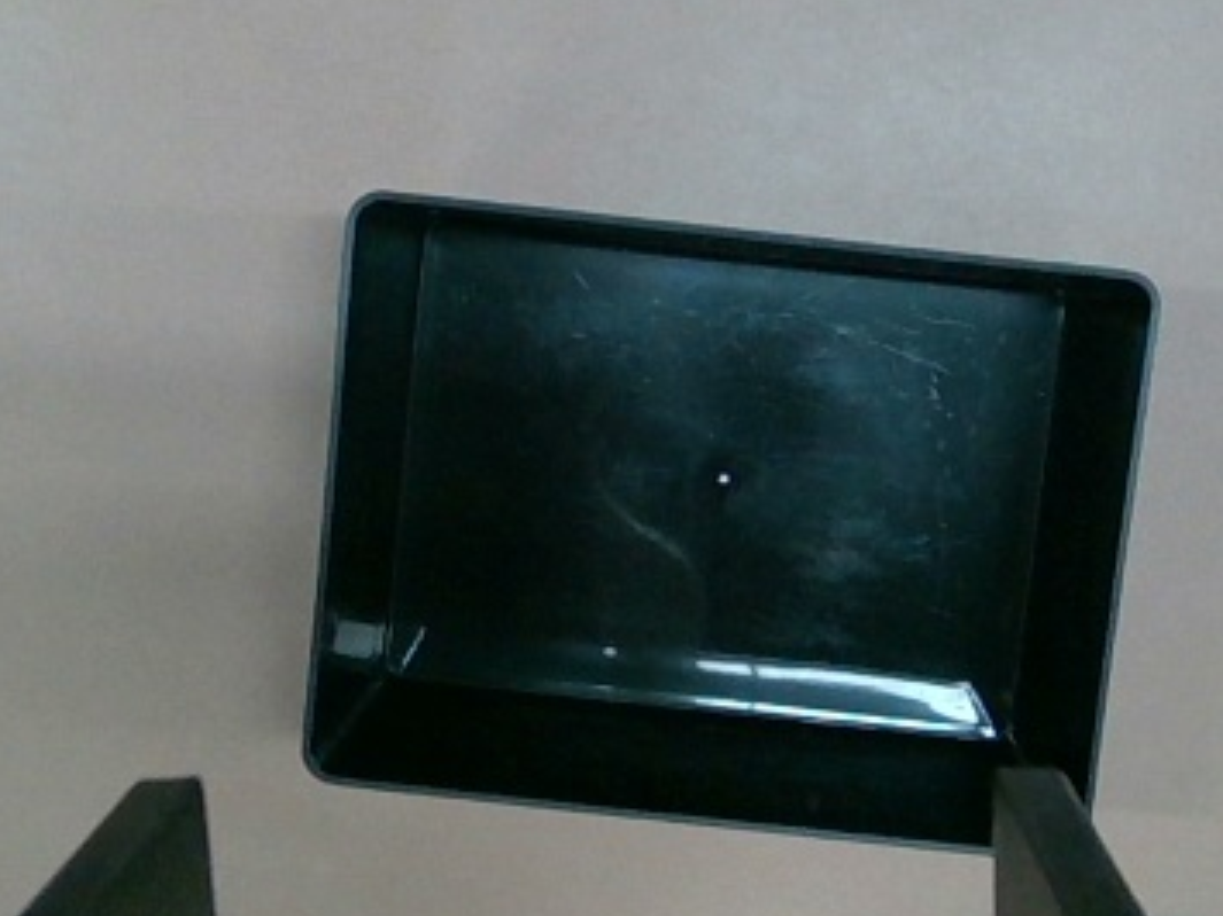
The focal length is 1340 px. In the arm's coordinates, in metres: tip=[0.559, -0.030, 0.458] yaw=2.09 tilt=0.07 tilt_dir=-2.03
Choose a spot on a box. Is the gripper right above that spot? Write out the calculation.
Box: pixel (718, 246)
Where the gripper would land: (700, 382)
Gap right in the image: about 0.010 m
Gap up in the image: about 0.064 m
Image right, in the arm's axes = (cos(yaw), sin(yaw)) = (cos(2.09), sin(2.09)) = (-0.496, 0.868)
Image up, in the arm's axes = (-sin(yaw), cos(yaw)) = (-0.868, -0.496)
Move = gap right * image right + gap up * image up = 0.010 * (-0.496, 0.868) + 0.064 * (-0.868, -0.496) = (-0.061, -0.023) m
Target = tip + move = (0.559, -0.030) + (-0.061, -0.023) = (0.498, -0.053) m
Length of the move = sqrt((-0.061)^2 + (-0.023)^2) = 0.065 m
Lined up (within 0.02 m)? 0.065 >= 0.02, so no
